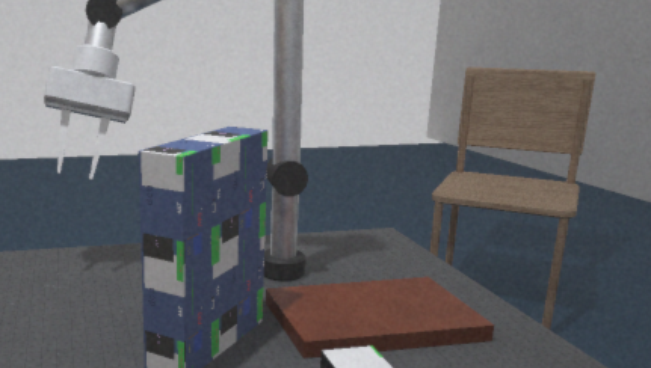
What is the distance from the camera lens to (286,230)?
1104 millimetres

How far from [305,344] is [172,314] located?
0.596ft

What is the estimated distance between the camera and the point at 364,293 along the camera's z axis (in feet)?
3.35

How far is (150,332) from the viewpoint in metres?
0.78

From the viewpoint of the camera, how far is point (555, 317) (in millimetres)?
2639

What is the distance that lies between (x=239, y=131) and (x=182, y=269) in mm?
210

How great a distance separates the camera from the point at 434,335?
0.92 m

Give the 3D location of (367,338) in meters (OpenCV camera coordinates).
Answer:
(0.053, 0.196, 0.885)

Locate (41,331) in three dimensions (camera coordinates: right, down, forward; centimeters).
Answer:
(-37.9, 19.7, 87.6)

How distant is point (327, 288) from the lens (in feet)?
3.37

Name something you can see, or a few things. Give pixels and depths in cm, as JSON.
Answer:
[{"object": "box", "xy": [201, 246], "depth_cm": 77.7}]

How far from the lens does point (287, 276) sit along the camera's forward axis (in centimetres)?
110.7

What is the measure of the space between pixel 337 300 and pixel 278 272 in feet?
0.49

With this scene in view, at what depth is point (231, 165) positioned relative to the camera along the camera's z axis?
81.9 cm
